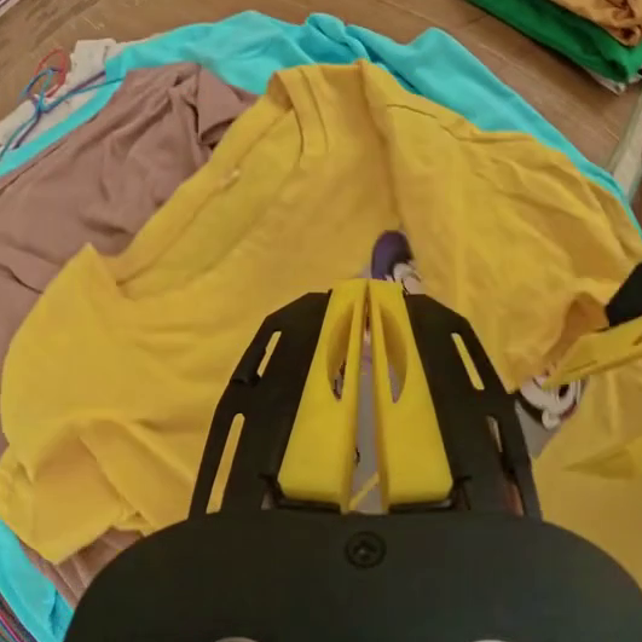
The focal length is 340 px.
How far does the camera sit from the yellow short sleeve near (463, 206) (centimeters)? Digits only.
21.6
Nearer to camera: the surface at (316, 475), or the surface at (460, 67)?
surface at (316, 475)
How much is the distance from the turquoise garment near (270, 42) to the yellow short sleeve near (463, 206) (centimeters)? Digits only.
27.3
depth from camera for the brown garment near (90, 181)
Answer in centimeters. Digits only.
29.4
How far is the turquoise garment near (270, 42) from me, looking through this camera (centimeters)? Digits only.
28.3
Estimate the distance between the camera and the surface at (244, 53). Answer in centimeters. Digits only.
28.2
